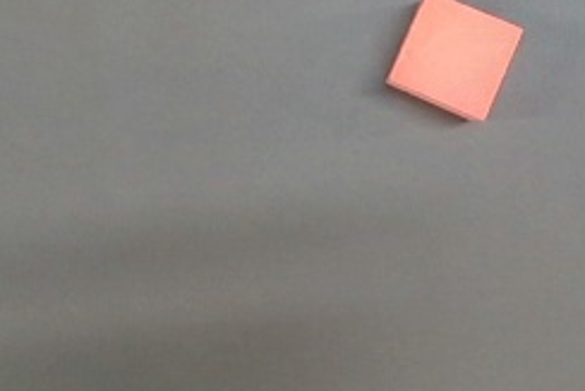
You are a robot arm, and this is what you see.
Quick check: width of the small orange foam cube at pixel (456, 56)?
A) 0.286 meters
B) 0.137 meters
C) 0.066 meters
C
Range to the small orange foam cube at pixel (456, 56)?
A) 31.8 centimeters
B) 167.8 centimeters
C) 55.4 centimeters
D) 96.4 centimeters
C
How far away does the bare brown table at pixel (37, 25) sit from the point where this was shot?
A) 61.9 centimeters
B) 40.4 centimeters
A
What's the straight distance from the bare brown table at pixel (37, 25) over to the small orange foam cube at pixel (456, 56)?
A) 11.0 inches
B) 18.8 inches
A
